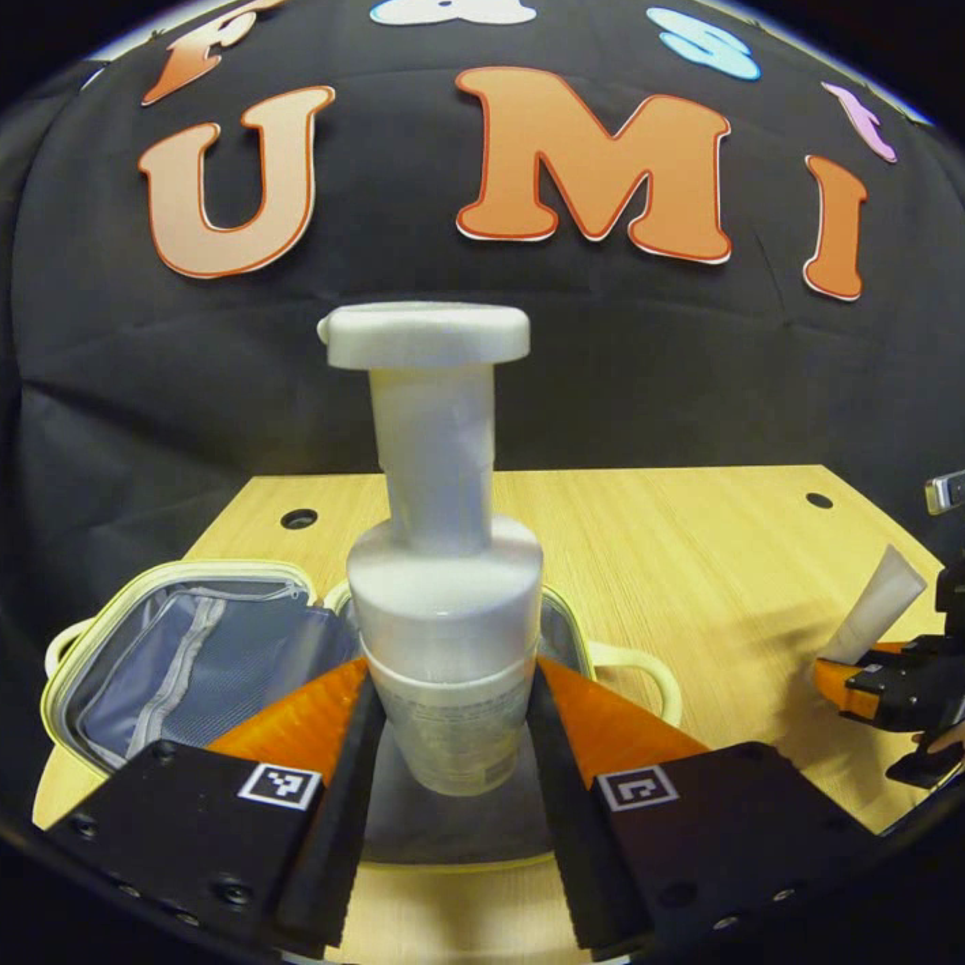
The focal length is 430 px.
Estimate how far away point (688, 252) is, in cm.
45.3
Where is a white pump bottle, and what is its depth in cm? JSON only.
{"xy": [438, 584], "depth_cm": 8.8}
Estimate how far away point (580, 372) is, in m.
0.574
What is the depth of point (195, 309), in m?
0.497
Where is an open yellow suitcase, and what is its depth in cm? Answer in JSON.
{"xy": [187, 652], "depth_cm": 32.2}
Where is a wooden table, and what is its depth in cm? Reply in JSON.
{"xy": [677, 557], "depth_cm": 49.5}
